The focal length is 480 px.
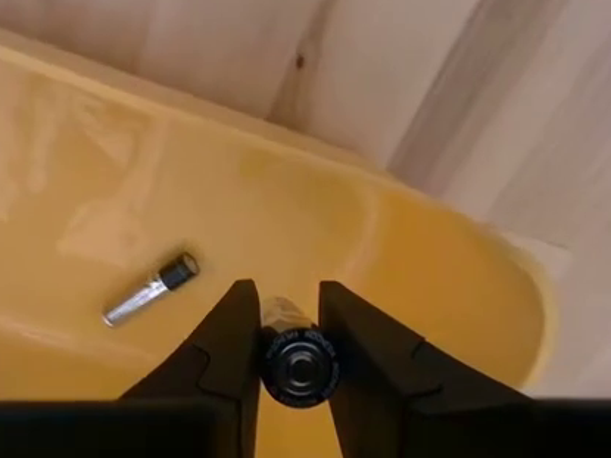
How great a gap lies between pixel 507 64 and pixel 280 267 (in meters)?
0.114

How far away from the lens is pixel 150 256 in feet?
0.623

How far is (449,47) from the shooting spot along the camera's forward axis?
0.566 feet

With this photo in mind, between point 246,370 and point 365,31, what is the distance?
13.3 cm

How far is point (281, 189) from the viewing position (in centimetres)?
18.6

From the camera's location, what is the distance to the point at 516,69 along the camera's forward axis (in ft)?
0.593

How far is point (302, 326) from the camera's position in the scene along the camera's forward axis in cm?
8.4

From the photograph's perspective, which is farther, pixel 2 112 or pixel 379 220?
pixel 379 220

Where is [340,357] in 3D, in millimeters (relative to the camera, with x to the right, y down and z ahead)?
(6, 21, 82)

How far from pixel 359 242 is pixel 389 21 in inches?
3.37

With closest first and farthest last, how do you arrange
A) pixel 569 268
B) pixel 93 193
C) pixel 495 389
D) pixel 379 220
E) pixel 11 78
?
pixel 495 389 → pixel 11 78 → pixel 93 193 → pixel 379 220 → pixel 569 268

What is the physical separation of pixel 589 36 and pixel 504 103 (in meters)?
0.034

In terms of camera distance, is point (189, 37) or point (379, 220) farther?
point (379, 220)

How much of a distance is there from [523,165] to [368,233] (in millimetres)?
66

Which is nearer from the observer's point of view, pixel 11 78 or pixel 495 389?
pixel 495 389

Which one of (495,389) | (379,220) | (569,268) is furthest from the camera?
(569,268)

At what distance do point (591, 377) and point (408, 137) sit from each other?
6.92 inches

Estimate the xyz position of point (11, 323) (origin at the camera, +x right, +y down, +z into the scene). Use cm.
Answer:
(-12.7, 4.1, 19.2)

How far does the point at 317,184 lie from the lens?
188mm

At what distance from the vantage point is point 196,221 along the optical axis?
18.6 centimetres

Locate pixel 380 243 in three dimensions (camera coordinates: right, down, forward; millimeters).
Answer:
(30, 6, 204)

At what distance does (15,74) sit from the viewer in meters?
0.148

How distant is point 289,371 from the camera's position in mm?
82
